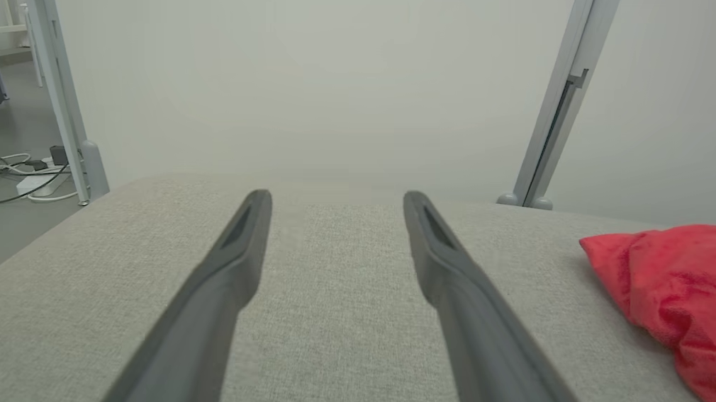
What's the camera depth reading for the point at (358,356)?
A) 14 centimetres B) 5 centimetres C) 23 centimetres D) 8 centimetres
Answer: C) 23 centimetres
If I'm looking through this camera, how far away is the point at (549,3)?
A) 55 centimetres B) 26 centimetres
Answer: A) 55 centimetres
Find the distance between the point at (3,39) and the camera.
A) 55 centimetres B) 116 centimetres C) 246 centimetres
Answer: C) 246 centimetres
